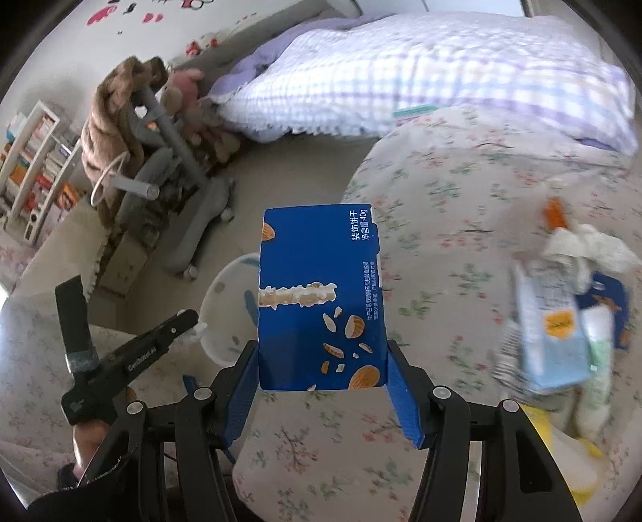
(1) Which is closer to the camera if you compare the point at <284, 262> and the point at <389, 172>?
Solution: point at <284, 262>
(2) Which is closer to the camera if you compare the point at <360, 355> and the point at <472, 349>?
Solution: point at <360, 355>
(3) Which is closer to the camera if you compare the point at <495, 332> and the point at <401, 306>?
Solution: point at <495, 332>
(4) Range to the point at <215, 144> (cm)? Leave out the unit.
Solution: 125.8
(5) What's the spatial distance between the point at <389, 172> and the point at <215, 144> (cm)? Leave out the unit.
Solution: 140.2
